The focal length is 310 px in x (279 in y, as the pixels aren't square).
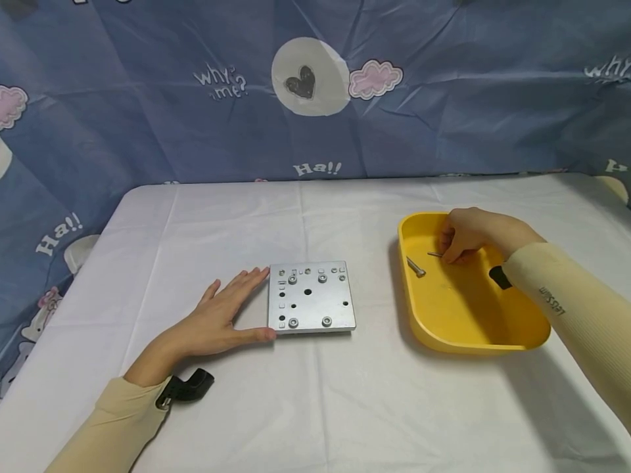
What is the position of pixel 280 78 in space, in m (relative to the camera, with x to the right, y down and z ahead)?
(-0.054, -0.270, 0.480)

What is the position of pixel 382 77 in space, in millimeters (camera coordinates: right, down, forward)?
(102, -270, 487)

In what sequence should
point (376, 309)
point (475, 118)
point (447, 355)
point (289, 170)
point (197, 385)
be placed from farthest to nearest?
point (289, 170)
point (475, 118)
point (376, 309)
point (447, 355)
point (197, 385)

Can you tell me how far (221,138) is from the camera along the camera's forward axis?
0.592 metres

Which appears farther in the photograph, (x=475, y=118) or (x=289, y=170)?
(x=289, y=170)

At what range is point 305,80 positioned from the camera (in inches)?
18.71

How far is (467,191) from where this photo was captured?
0.668 metres

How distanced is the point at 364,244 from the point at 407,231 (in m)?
0.077

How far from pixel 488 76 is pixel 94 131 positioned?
0.682 m

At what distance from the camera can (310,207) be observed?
64.0 cm

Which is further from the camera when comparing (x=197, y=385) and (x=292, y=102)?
(x=292, y=102)

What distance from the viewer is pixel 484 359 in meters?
0.435

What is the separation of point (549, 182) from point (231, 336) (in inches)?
27.39

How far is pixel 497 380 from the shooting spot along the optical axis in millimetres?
417

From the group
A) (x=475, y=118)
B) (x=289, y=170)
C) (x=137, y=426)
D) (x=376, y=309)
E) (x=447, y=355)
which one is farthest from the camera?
(x=289, y=170)

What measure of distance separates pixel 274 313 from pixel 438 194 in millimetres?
437

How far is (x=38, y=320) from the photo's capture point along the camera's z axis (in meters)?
0.487

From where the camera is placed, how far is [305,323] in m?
0.426

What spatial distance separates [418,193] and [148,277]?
547mm

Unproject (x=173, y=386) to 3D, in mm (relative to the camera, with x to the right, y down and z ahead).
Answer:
(-171, 200, 369)

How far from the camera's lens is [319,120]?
539 mm

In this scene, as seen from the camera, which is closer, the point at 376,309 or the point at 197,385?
the point at 197,385

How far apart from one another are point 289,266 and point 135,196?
41.2 centimetres
